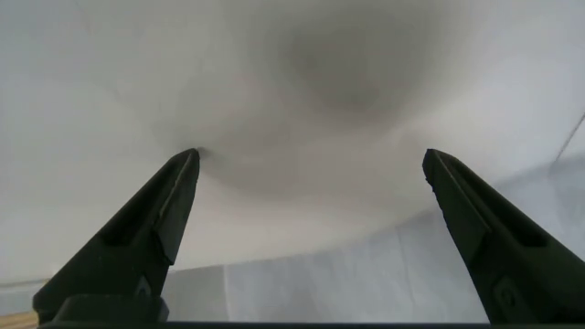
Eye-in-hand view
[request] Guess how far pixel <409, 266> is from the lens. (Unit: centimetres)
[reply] Looks like 62.1 cm.
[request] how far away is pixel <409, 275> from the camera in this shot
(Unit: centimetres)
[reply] Pixel <409, 275> sits about 61.8 cm away.
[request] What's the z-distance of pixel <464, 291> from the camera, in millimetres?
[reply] 551 mm or so.
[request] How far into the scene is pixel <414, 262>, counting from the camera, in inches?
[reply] Around 24.2 in.
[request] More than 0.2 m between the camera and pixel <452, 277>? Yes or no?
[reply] Yes
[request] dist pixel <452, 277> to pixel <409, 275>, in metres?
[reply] Estimated: 0.082 m.
